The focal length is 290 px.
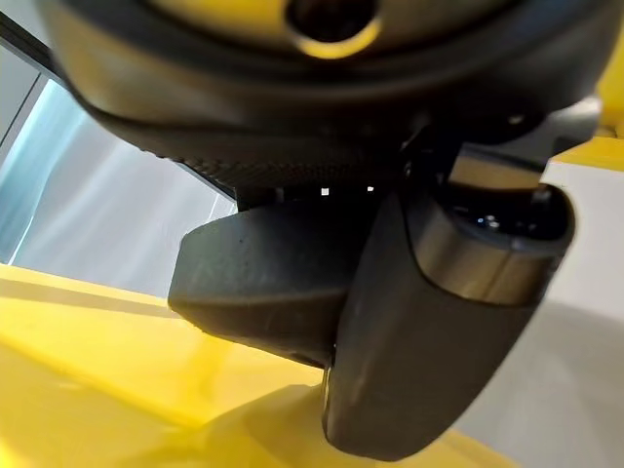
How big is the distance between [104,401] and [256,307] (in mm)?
57

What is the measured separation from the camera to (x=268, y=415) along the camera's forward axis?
0.331ft

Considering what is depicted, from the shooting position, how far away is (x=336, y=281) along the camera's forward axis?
74 mm

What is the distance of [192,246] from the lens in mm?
97

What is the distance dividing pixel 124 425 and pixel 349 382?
6.4 cm

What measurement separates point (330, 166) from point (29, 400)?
0.10 meters

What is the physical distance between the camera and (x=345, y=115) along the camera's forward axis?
5.2 cm

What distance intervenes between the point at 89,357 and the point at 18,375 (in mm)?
26

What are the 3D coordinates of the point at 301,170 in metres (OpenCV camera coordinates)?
(-0.006, -0.018, 0.069)

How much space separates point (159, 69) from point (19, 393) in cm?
9.8

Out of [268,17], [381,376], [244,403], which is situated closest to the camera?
[268,17]

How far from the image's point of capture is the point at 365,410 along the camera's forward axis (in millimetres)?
76

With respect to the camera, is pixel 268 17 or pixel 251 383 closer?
pixel 268 17

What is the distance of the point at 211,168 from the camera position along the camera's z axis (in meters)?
0.07

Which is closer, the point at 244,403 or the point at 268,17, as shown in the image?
the point at 268,17

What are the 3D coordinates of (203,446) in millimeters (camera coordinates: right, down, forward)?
(-34, 55, 81)

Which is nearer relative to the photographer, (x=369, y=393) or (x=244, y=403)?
(x=369, y=393)

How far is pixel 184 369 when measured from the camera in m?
0.12

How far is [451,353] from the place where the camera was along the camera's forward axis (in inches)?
2.47

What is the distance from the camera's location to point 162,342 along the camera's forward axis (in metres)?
0.14

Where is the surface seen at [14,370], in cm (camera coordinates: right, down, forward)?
(-9.7, 3.9, 9.0)

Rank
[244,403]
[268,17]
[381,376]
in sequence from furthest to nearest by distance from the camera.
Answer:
[244,403], [381,376], [268,17]

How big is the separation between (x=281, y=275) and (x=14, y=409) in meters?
0.08
